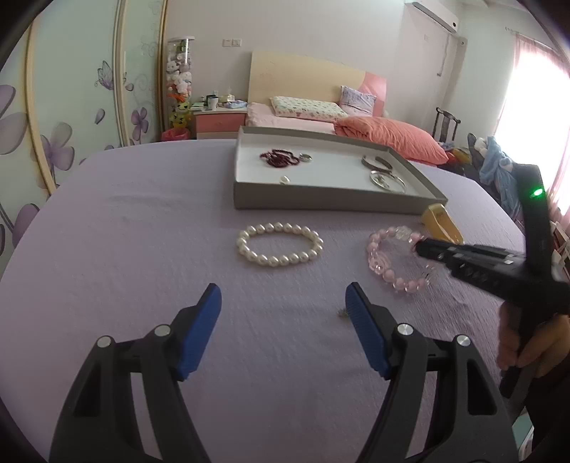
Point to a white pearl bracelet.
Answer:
(271, 262)

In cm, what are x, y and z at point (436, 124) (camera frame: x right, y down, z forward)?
(181.5, -129.2, 189.8)

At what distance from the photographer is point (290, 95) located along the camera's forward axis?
1836 mm

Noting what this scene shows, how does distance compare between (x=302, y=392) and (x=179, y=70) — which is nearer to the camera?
(x=302, y=392)

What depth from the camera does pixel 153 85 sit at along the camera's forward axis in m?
1.350

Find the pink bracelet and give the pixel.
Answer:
(379, 260)

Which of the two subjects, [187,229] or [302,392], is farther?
[187,229]

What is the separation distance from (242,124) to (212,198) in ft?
5.740

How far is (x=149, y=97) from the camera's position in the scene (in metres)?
1.343

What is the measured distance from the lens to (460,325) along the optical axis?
0.519ft

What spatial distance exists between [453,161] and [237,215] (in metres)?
2.455

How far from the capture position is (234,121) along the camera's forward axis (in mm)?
1692

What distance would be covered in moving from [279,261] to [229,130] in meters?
1.866

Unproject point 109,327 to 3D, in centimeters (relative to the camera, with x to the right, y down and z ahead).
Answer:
(-13.8, 7.5, 12.0)

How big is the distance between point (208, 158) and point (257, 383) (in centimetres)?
31.8

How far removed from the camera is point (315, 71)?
170.2cm

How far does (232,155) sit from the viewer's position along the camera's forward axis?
341mm

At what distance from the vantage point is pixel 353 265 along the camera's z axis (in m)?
0.204

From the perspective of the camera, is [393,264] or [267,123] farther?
[267,123]
